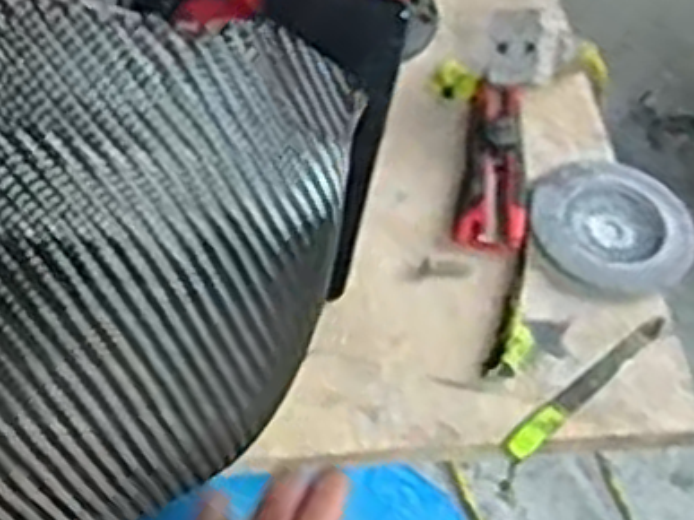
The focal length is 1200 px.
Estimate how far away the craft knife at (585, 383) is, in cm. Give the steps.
Edge pixels: (505, 458), (661, 316)
Actual span across the line of sight ~ 11.5 cm
Span in the image = sqrt((661 - 505)**2 + (458 - 316)**2) = 211 px
Distance from the camera = focal length * actual span / span in the image = 1200 * 11.5 / 211 = 65.4 cm
